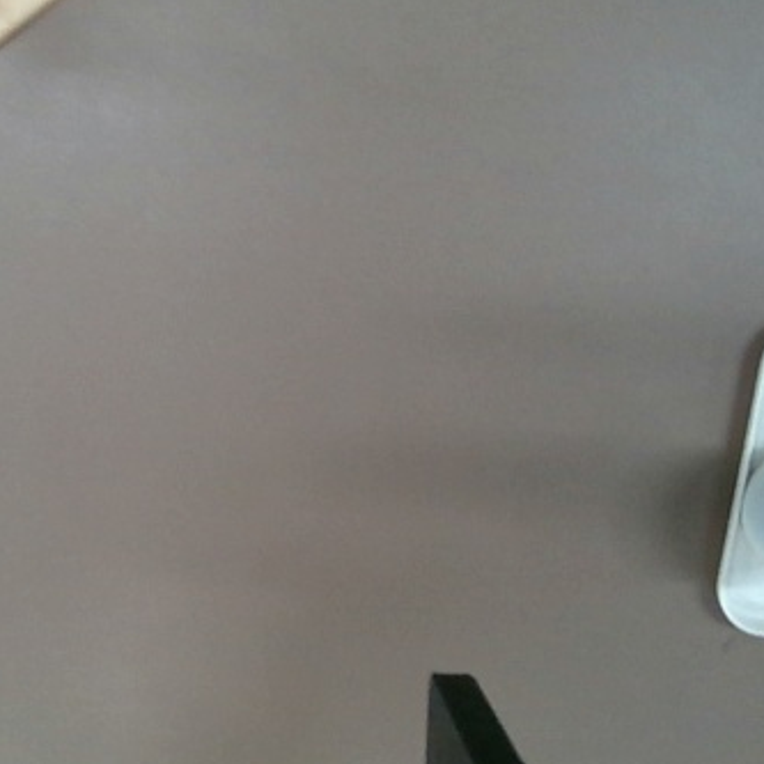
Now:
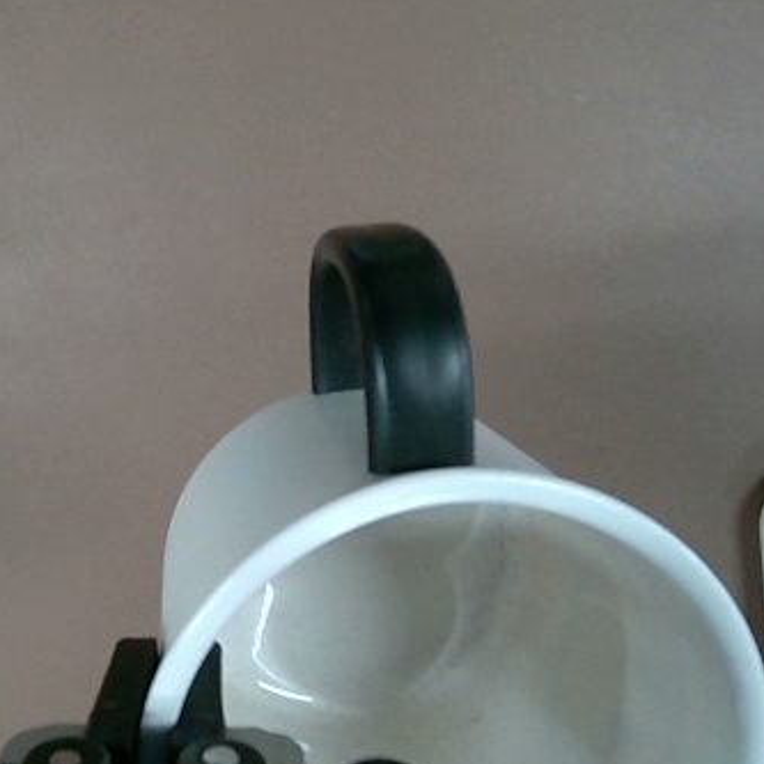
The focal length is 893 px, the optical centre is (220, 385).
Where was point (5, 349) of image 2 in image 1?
[157, 74]
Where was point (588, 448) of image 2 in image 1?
[635, 264]
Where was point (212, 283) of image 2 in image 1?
[351, 51]
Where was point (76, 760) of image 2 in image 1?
on the gripper
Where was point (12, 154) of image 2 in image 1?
out of view
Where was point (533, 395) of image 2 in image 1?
[601, 208]
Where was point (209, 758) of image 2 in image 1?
on the gripper
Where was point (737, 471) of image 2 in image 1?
[754, 309]
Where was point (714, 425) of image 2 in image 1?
[745, 266]
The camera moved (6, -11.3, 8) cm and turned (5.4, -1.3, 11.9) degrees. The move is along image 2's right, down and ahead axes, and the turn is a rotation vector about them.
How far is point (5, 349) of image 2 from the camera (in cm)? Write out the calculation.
Same point in image 1: (157, 74)
Lens distortion: small
With the camera's turn undone = (157, 74) rotated by (-5.4, 1.3, -11.9) degrees = (126, 182)
Shift in y = 182 - 349 = -167 px
Pixels from centre = 182 - 385 = -203 px
Depth = (focal length · move down - pixels from centre · move ahead) / shift = (893 · (-11.3) - (-203) · 8) / (-167) = (-10090.9 - (-1624)) / (-167) = -8466.9 / (-167) = 50.7 cm
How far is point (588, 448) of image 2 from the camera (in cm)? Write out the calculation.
Same point in image 1: (635, 264)
Lens distortion: small
With the camera's turn undone = (635, 264) rotated by (-5.4, 1.3, -11.9) degrees = (629, 263)
Shift in y = 263 - 448 = -185 px
Pixels from centre = 263 - 385 = -122 px
Depth = (focal length · move down - pixels from centre · move ahead) / shift = (893 · (-11.3) - (-122) · 8) / (-185) = (-10090.9 - (-976)) / (-185) = -9114.9 / (-185) = 49.3 cm
